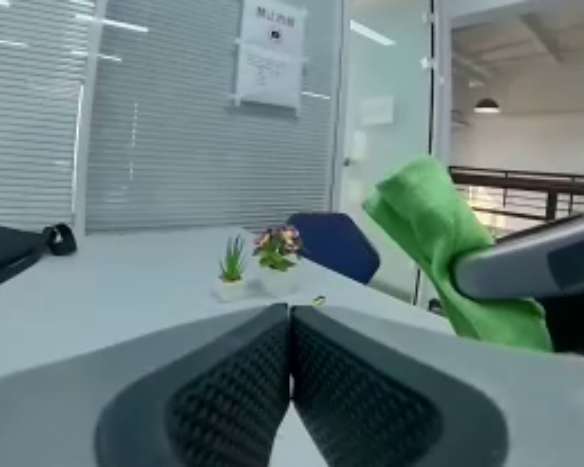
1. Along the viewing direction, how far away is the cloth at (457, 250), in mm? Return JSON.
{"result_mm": 178}
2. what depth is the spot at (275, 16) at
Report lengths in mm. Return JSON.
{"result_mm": 1191}
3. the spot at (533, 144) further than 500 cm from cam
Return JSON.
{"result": false}
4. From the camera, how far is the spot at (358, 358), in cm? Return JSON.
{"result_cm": 8.7}
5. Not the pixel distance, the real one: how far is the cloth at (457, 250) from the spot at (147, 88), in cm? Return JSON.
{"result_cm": 111.0}
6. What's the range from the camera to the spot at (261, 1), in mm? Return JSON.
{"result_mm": 1138}
